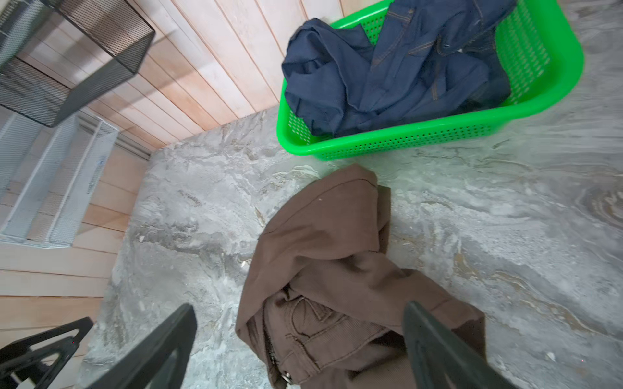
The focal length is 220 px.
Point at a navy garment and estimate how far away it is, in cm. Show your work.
Pixel: (360, 87)
Edges: (287, 83), (494, 44)
Size in pixels = sqrt((494 - 287)^2 + (83 - 44)^2) = 211 px
True size: about 32.8 cm
Depth = focal length * true size / size in pixels = 220 * 32.8 / 211 = 34.2 cm
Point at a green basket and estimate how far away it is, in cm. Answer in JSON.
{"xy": [539, 49], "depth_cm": 26.0}
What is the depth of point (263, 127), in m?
0.555
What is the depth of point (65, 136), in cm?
54.7
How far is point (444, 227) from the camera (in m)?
0.307
